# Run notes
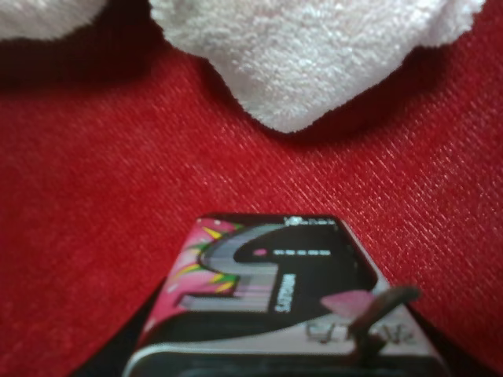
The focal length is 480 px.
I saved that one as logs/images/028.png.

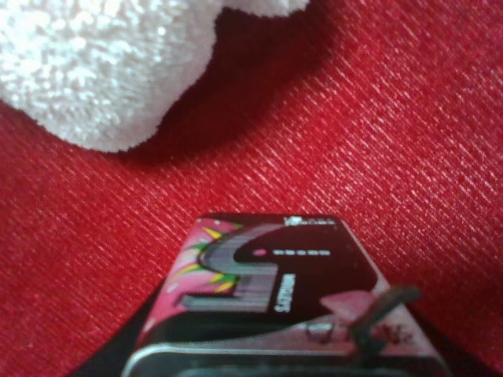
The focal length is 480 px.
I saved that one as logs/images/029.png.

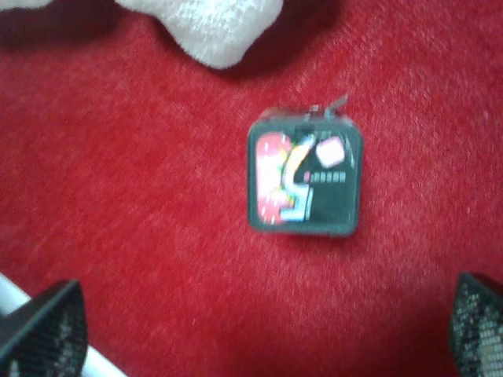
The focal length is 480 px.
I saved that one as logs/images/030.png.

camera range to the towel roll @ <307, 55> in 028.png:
5 in
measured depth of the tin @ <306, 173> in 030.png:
7 in
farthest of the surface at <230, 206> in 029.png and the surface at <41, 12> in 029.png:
The surface at <230, 206> in 029.png
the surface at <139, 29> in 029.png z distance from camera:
3 in
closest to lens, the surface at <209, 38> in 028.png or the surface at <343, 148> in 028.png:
The surface at <209, 38> in 028.png
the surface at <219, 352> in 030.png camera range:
11 in
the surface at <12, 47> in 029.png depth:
3 in
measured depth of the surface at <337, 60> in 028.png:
5 in
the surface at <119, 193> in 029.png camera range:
5 in
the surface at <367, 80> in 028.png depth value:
5 in
